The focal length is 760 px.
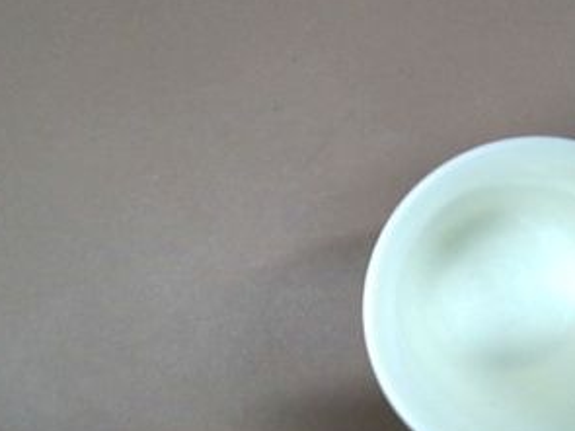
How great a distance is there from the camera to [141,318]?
0.263 meters

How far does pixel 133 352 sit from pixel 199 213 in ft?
0.170

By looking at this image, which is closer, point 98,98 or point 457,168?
point 457,168

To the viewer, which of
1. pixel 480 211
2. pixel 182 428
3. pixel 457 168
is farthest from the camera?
pixel 182 428

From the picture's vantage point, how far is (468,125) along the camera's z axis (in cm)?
24.5

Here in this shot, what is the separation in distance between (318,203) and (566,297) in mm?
87

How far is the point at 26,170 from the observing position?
10.71 inches

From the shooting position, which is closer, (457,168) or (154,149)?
(457,168)

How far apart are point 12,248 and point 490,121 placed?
0.542 ft

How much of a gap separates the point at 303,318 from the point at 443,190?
0.092 meters

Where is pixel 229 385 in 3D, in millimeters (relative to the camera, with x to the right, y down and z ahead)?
(-19, 57, 257)

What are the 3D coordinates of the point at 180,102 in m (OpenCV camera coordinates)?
(-0.034, -0.037, 0.263)

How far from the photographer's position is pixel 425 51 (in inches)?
9.79

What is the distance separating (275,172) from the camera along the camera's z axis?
0.257m

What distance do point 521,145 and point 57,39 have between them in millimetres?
172

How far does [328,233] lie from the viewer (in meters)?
0.253

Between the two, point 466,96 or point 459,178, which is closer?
point 459,178

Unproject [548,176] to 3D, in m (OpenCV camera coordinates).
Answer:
(0.066, -0.010, 0.185)

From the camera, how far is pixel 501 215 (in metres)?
0.235

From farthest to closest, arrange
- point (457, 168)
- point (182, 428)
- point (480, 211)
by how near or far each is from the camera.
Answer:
point (182, 428) > point (480, 211) > point (457, 168)

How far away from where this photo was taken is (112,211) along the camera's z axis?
10.48 inches

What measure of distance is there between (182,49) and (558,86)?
0.409 feet

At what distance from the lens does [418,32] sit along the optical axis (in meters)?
0.249
